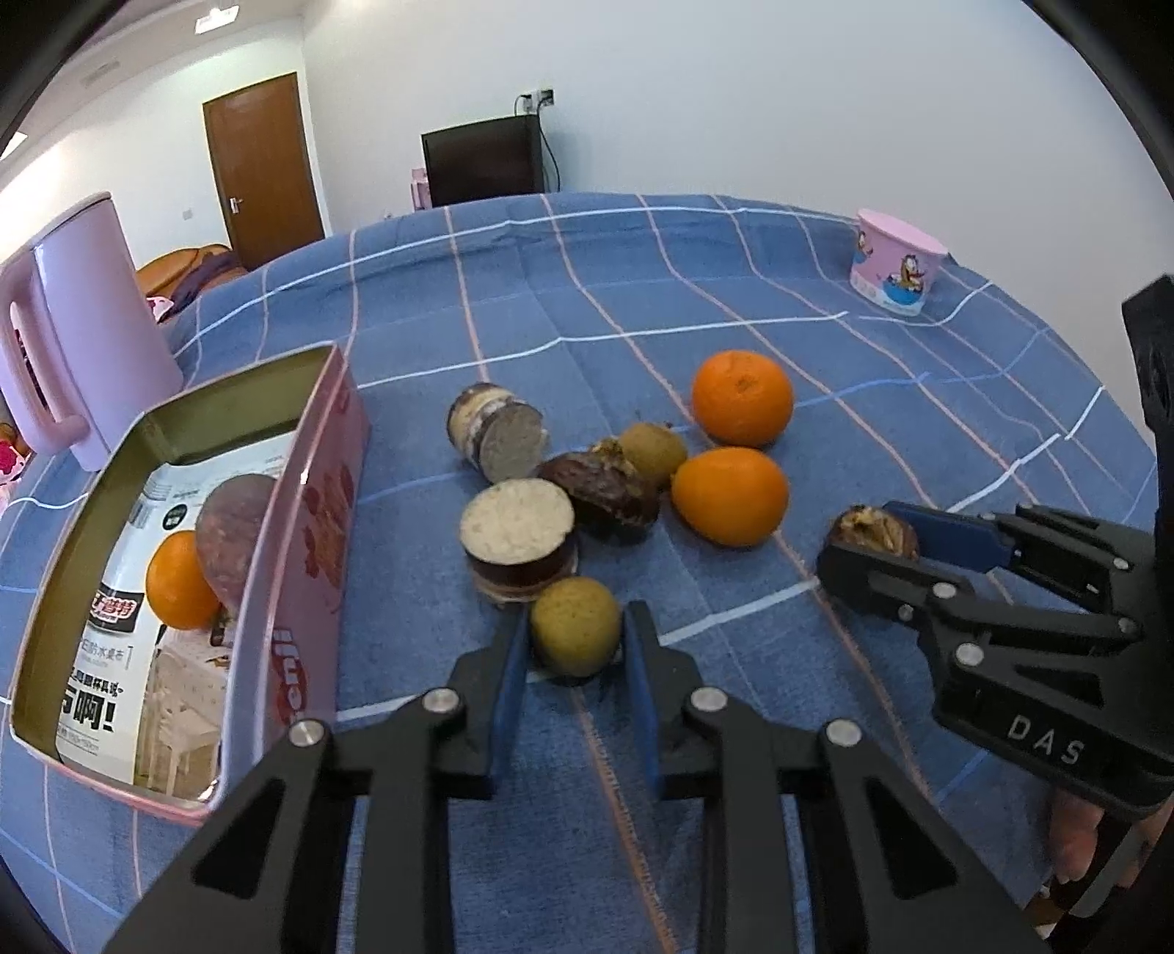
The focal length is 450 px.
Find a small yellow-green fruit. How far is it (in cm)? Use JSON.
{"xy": [577, 626], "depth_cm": 11.0}
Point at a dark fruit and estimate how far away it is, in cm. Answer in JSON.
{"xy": [606, 496], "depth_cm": 13.2}
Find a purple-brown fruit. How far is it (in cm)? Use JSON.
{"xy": [235, 533], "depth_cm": 10.6}
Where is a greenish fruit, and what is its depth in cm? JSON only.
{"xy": [654, 452], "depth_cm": 15.8}
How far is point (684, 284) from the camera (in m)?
0.328
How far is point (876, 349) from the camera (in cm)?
25.4
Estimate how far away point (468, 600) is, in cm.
14.2
